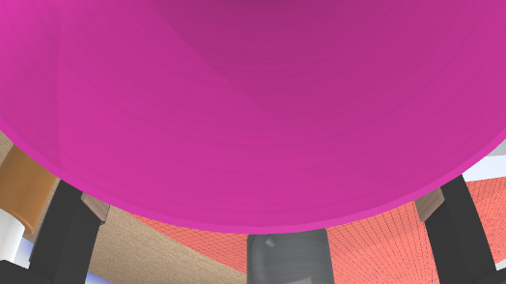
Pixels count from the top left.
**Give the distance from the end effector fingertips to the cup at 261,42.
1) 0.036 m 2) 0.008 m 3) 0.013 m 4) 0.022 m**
1) 0.036 m

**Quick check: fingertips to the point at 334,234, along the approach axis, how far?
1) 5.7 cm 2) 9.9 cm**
1) 5.7 cm

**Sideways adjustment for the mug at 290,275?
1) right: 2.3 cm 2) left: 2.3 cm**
1) right: 2.3 cm

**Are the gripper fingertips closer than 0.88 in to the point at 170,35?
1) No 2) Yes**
1) No

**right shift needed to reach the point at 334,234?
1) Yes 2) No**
1) Yes

